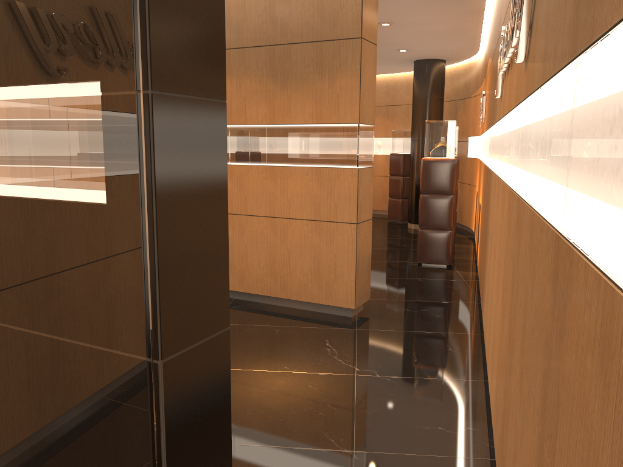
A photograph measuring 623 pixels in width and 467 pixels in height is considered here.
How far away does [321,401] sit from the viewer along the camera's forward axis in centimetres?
353

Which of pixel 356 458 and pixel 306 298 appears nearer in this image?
pixel 356 458

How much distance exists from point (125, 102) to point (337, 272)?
3.79m

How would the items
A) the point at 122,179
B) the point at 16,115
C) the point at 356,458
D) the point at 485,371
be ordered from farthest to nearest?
the point at 485,371, the point at 356,458, the point at 122,179, the point at 16,115

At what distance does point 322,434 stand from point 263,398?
22.8 inches

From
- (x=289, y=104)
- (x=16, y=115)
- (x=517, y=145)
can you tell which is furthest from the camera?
(x=289, y=104)

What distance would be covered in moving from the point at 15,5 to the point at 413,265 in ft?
22.3

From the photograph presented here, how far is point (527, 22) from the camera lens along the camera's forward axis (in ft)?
6.92

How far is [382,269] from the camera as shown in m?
7.35

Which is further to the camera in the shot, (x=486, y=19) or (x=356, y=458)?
(x=486, y=19)

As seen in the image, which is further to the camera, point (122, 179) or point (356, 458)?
point (356, 458)

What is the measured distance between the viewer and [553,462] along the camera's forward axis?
119 centimetres

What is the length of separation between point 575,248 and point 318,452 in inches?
87.7

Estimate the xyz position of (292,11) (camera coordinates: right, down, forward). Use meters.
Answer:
(-0.17, -2.07, 5.03)

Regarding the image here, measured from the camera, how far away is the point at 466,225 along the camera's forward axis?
10.6m

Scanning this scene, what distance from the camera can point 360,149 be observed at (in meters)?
4.97

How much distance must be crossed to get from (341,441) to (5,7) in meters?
2.65

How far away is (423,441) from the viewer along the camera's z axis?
121 inches

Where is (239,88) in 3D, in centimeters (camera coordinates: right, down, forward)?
(-72, -145, 541)

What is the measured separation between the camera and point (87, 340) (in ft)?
4.84

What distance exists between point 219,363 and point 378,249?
6840mm

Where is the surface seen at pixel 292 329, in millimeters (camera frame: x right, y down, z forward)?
(-174, 871, 4904)

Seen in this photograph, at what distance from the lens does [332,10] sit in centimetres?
486
